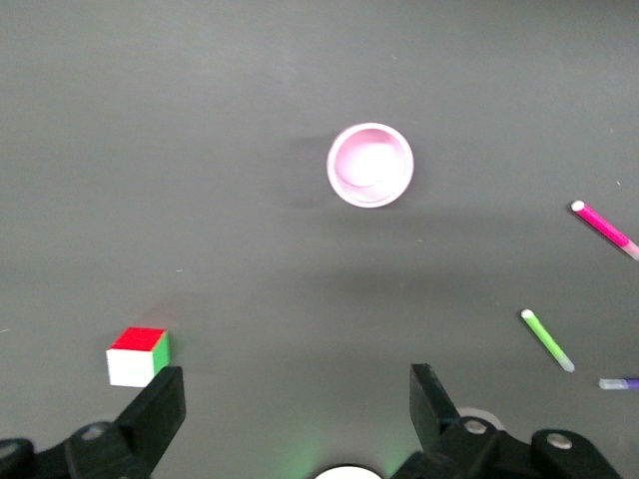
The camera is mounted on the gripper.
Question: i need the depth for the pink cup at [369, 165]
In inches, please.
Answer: 19.7 in

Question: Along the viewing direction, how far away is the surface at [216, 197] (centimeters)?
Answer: 52.2 cm

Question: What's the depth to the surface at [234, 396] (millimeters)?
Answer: 626 mm

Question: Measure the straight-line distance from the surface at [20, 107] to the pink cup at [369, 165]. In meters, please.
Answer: 0.450 m

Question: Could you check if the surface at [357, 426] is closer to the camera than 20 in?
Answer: nope

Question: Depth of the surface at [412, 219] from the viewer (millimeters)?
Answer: 529 mm

